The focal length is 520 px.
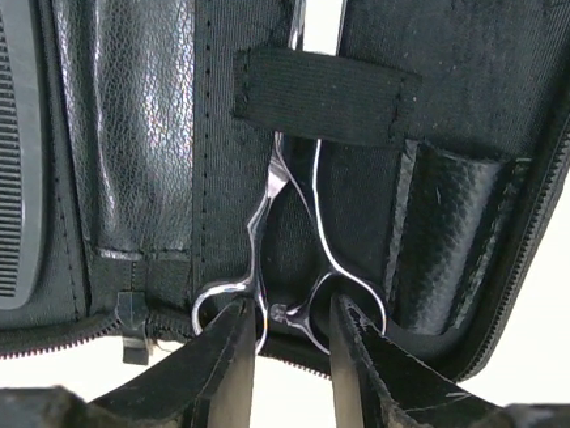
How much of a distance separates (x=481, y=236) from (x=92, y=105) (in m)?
0.11

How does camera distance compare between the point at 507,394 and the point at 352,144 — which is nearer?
the point at 352,144

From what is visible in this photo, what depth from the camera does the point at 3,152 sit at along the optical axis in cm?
13.7

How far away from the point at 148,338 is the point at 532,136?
0.13 m

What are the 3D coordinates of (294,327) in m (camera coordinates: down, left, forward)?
(0.035, -0.003, 0.158)

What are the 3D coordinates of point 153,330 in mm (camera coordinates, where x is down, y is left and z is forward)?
(38, 43, 167)

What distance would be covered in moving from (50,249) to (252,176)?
0.07 meters

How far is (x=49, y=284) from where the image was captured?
15.8 cm

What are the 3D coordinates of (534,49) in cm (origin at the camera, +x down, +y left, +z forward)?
(-3.7, -5.6, 11.6)

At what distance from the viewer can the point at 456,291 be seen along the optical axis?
0.14 meters

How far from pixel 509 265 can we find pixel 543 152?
0.03m

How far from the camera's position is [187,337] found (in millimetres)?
167

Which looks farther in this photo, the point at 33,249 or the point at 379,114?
the point at 33,249

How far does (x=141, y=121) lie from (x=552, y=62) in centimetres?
10.0

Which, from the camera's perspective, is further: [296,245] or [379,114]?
[296,245]

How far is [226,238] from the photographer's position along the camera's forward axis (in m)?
0.15

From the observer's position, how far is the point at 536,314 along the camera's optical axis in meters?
0.15

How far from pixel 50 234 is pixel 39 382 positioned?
7.0 centimetres

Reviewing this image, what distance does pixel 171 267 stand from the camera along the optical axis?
6.09 inches

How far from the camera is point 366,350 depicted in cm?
9.6

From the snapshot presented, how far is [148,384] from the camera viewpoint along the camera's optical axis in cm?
8.1
